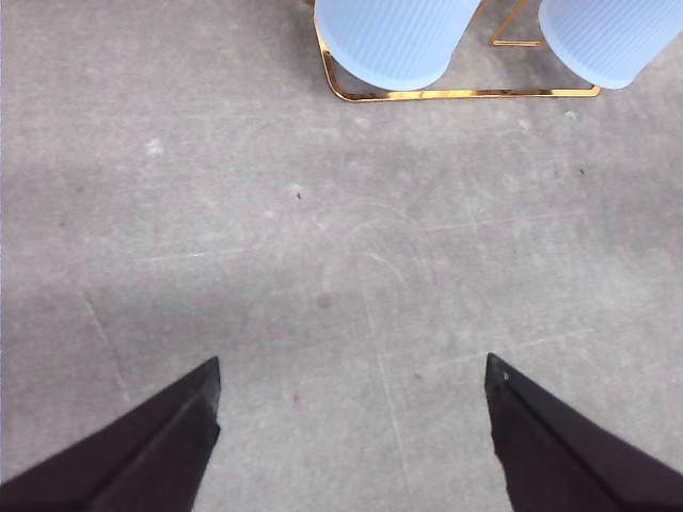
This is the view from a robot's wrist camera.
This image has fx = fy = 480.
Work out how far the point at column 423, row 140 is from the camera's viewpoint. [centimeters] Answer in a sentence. The depth of the point at column 423, row 140 is 32.5 cm.
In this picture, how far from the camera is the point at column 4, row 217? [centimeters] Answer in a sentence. The point at column 4, row 217 is at a depth of 22.9 cm.
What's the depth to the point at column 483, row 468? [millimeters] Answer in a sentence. The distance from the camera to the point at column 483, row 468 is 268 mm.
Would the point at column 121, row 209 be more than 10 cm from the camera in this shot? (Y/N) Y
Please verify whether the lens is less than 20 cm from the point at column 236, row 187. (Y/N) N
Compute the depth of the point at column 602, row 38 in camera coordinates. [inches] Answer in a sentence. Relative to the camera, the point at column 602, row 38 sits at a depth of 11.7 in.
